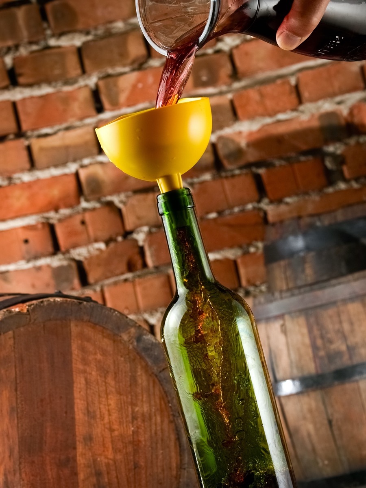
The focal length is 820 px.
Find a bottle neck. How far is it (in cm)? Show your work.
Position in the image: (184, 240)
Edges: (172, 190), (197, 288)
Size in pixels = √((197 − 172)² + (288 − 190)²) = 101 px
Real size ≈ 9.3 cm
Depth = focal length × real size / size in pixels = 820 × 9.3 / 101 = 75.5 cm
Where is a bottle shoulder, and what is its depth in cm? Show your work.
Position in the image: (207, 307)
Edges: (166, 311), (247, 303)
Size in pixels = √((247 − 166)² + (311 − 303)²) = 81 px
Real size ≈ 7.6 cm
Depth = focal length × real size / size in pixels = 820 × 7.6 / 81 = 76.9 cm
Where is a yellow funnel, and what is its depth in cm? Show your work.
Position in the image: (159, 141)
Edges: (107, 156), (212, 126)
Size in pixels = √((212 − 107)² + (156 − 126)²) = 109 px
Real size ≈ 9.7 cm
Depth = focal length × real size / size in pixels = 820 × 9.7 / 109 = 73.0 cm
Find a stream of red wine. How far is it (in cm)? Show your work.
Position in the image: (175, 73)
Edges: (158, 107), (191, 41)
Size in pixels = √((191 − 158)² + (107 − 41)²) = 74 px
Real size ≈ 7.3 cm
Depth = focal length × real size / size in pixels = 820 × 7.3 / 74 = 80.9 cm
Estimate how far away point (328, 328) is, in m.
1.04
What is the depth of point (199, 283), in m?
0.77
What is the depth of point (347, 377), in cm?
103.2
